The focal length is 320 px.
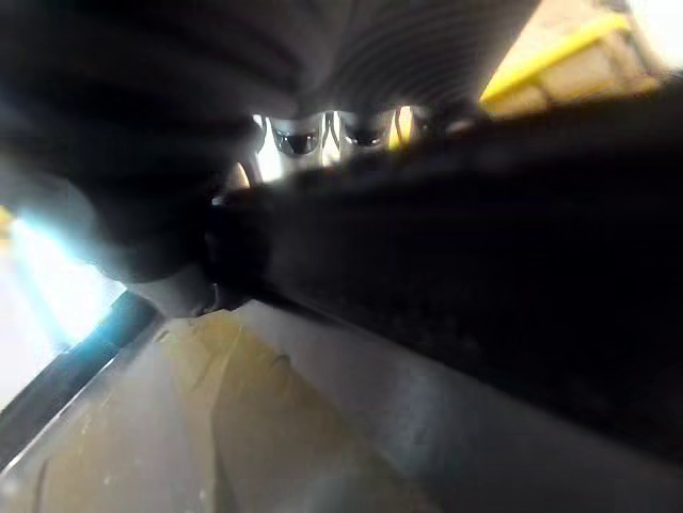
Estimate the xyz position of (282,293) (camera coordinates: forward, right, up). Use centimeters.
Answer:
(7.2, -1.1, -0.5)

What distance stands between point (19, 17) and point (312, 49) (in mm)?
45

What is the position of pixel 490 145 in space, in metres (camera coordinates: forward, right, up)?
(0.037, 0.018, 0.014)

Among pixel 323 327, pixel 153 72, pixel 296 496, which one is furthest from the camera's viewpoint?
pixel 296 496

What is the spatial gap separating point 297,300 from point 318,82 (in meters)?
0.04

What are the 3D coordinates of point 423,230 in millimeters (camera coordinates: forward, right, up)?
(43, 12, 5)

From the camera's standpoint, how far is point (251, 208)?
6.5 cm

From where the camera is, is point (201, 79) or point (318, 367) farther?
point (318, 367)

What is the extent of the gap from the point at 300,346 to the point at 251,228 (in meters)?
0.03

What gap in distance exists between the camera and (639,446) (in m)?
0.04

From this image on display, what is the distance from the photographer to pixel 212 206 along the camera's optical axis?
0.227 ft

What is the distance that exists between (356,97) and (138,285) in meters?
0.06

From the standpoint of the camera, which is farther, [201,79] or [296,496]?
[296,496]

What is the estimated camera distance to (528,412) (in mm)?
45

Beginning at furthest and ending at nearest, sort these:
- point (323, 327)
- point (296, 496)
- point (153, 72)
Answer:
point (296, 496), point (323, 327), point (153, 72)

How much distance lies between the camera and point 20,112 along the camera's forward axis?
0.04 metres

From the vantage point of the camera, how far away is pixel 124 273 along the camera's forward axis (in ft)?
0.21

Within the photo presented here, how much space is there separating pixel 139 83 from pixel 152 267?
0.114ft

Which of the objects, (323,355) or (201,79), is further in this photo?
(323,355)

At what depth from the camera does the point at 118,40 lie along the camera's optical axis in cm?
3.7

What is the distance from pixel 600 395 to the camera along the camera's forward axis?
0.04 m

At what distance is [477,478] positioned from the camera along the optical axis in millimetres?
54

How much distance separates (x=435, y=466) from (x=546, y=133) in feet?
0.19
